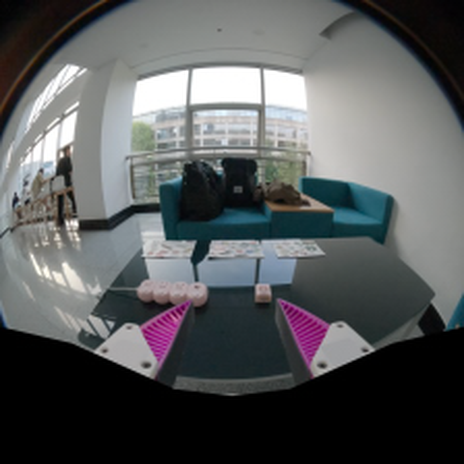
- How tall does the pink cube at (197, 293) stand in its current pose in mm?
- roughly 36 millimeters
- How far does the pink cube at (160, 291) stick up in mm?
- roughly 35 millimeters
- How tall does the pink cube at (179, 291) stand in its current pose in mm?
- roughly 37 millimeters
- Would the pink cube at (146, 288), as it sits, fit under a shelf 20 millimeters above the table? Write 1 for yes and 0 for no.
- 0
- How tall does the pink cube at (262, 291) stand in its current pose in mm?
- roughly 32 millimeters
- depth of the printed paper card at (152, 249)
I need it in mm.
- roughly 701 millimeters
